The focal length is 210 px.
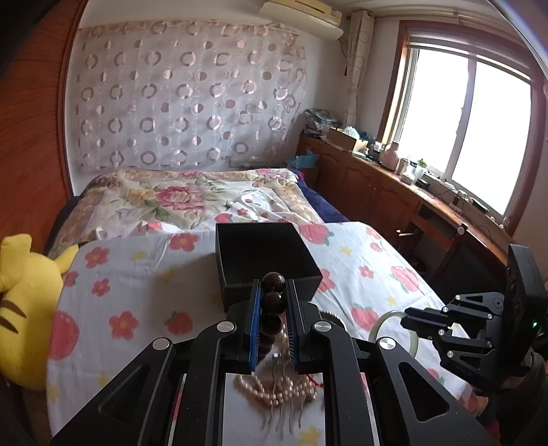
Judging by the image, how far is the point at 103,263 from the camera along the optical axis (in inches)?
10.47

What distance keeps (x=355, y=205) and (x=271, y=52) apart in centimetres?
167.6

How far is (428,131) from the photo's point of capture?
1.358 meters

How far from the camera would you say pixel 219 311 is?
0.846 ft

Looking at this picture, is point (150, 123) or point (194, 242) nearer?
point (194, 242)

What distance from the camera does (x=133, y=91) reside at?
47.93 inches

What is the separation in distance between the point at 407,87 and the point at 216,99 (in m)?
1.859

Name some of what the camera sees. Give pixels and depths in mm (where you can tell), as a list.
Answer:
- pearls [274, 387]: 184 mm
- brown bead bracelet [272, 302]
- yellow plush toy [20, 308]
- bangle [380, 324]
- cluttered wooden counter [393, 171]
- open black box [263, 256]: 344 mm

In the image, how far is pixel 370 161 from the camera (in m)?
1.594

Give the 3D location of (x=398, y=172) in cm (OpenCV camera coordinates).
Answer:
(103.1, -50.5, 147.4)

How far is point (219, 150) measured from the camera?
1950 millimetres

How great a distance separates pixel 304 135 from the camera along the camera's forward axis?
211.2 centimetres

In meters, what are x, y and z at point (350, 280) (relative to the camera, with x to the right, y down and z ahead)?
(0.135, 0.082, 0.351)

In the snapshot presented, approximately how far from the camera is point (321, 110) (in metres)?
2.085

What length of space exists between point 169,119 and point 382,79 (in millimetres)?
2104

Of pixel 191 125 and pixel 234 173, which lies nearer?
pixel 234 173

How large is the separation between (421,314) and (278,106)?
2.189 meters

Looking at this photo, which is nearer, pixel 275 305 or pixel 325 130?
pixel 275 305
